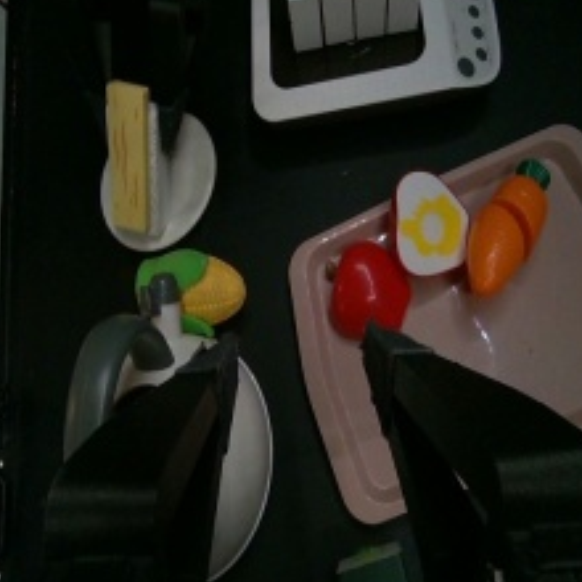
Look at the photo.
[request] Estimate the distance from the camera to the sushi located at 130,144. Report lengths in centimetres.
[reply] 30.4cm
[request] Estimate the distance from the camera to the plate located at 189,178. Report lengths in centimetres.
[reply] 36.3cm
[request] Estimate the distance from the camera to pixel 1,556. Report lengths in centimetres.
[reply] 30.9cm
